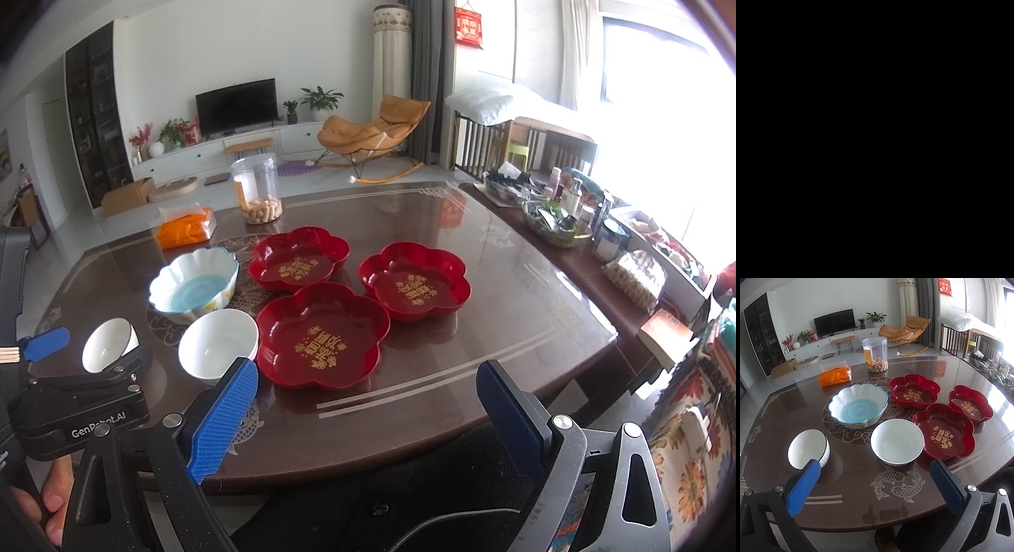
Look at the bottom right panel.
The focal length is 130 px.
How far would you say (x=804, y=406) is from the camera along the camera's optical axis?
474 mm

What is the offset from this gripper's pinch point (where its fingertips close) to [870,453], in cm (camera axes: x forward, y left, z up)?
(18.1, 1.3, -5.1)

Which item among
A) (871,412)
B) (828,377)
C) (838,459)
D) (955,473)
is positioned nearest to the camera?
(955,473)

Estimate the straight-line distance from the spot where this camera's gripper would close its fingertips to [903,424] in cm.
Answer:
18.4

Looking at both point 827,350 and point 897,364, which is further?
point 827,350

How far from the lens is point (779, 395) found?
0.586 metres

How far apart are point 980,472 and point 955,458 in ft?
0.285

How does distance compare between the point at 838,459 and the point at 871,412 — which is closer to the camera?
the point at 838,459

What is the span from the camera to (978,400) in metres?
0.382

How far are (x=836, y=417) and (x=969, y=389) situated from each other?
1.593 ft

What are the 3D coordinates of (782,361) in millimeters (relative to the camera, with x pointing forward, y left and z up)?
(2313, 2254, 1350)

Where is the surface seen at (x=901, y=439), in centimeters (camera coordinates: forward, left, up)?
(29.8, -5.9, -5.6)

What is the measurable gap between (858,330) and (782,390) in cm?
235.5

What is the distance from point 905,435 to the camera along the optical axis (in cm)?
29.7

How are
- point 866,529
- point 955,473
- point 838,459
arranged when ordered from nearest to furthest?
point 866,529 < point 955,473 < point 838,459

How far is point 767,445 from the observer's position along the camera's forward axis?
348mm

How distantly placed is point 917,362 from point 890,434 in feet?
1.684

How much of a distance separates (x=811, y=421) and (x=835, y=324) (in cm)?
276.2

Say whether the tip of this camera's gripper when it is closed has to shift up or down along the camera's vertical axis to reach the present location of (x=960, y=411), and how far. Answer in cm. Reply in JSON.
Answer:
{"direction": "up", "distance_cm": 5.5}

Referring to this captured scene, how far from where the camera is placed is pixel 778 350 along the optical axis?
2118mm

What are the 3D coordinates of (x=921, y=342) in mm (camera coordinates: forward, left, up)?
(2421, -964, 1603)

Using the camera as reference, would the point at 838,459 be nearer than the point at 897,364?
Yes

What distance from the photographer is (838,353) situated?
2453mm

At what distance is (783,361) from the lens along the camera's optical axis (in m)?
2.325

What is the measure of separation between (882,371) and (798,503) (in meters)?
0.602

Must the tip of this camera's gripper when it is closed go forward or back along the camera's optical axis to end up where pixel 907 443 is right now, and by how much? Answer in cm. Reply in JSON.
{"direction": "forward", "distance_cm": 16.3}

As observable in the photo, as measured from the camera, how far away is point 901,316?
7.124ft
